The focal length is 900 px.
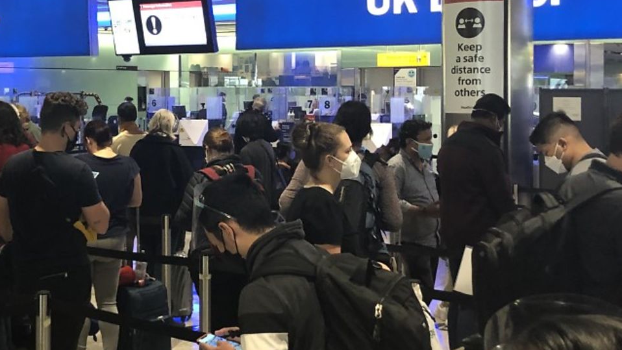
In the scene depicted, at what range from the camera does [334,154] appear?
13.3ft

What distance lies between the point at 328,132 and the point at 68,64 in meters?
18.2

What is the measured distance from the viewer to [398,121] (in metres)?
9.82

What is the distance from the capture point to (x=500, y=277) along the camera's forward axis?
11.0ft

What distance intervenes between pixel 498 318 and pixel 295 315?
106 cm

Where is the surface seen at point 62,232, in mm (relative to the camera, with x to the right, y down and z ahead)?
(-1238, 290, 4404)

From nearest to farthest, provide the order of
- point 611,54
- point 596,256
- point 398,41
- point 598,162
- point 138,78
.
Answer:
point 596,256 → point 598,162 → point 398,41 → point 611,54 → point 138,78

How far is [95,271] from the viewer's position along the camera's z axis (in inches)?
225

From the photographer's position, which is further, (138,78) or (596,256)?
(138,78)

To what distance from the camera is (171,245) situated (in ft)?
23.0

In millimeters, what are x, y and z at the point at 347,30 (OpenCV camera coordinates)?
(331, -1332, 8332)

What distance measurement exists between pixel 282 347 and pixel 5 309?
1959mm

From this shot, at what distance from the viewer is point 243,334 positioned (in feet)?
8.25

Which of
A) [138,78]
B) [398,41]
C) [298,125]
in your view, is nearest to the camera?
[298,125]

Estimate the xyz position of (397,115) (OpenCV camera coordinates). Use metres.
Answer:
(0.91, -0.65, 9.87)

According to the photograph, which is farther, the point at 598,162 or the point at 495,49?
the point at 495,49

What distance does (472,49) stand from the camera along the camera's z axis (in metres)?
6.77

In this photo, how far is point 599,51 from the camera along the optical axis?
11281 mm

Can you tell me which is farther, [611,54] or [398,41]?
[611,54]

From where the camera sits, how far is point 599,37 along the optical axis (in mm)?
7207

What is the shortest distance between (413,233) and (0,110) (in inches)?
116

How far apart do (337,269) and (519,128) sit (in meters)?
4.79

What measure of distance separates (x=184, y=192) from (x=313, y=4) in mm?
2677
